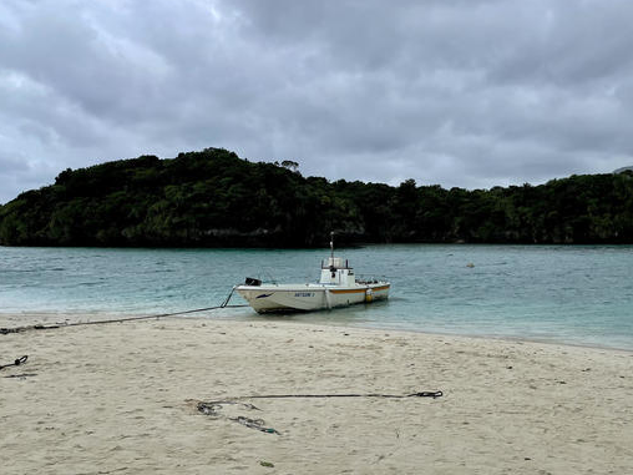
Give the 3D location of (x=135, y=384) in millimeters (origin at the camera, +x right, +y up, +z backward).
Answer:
(-2911, -2370, -8158)

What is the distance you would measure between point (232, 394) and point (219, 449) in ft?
7.36

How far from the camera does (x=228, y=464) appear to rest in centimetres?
508

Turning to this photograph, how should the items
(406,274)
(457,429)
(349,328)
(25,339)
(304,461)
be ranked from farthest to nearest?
(406,274) > (349,328) > (25,339) > (457,429) > (304,461)

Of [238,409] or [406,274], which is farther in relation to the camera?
[406,274]

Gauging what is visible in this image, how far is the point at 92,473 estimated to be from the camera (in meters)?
4.70

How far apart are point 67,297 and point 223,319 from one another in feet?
37.8

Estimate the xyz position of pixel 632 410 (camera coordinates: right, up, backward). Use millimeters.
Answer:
(4491, -2483, -7710)

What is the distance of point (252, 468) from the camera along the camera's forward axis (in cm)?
502

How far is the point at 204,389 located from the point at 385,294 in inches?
819

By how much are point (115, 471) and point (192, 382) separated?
11.9 feet

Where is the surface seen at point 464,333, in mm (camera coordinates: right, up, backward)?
(4935, -3250, -17828)

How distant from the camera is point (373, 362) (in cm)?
1075

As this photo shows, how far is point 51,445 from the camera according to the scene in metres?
5.34

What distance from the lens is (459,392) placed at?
837 centimetres

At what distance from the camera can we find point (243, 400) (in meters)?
7.40

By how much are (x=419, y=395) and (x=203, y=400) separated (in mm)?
3232

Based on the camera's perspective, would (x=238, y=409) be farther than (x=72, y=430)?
Yes

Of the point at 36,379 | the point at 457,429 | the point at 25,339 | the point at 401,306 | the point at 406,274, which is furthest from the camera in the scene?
the point at 406,274

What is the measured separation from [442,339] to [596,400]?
265 inches

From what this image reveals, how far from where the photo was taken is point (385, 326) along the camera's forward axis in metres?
19.5

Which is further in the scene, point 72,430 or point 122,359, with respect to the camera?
point 122,359

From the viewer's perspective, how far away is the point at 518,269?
172 feet
